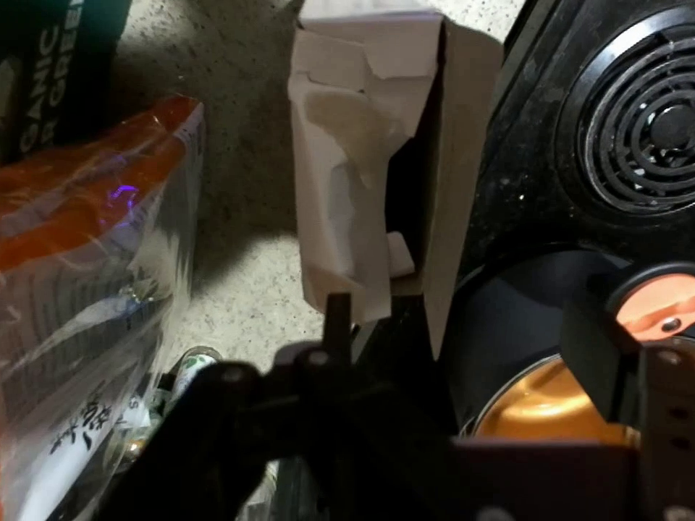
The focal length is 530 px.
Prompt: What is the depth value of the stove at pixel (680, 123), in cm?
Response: 44.0 centimetres

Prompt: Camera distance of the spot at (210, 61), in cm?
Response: 45.8 centimetres

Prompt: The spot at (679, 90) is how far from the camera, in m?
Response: 0.426 metres

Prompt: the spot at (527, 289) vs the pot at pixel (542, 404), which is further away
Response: the pot at pixel (542, 404)

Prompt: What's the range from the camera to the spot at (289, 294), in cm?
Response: 59.1 centimetres

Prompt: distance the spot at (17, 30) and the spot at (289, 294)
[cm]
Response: 37.0 centimetres

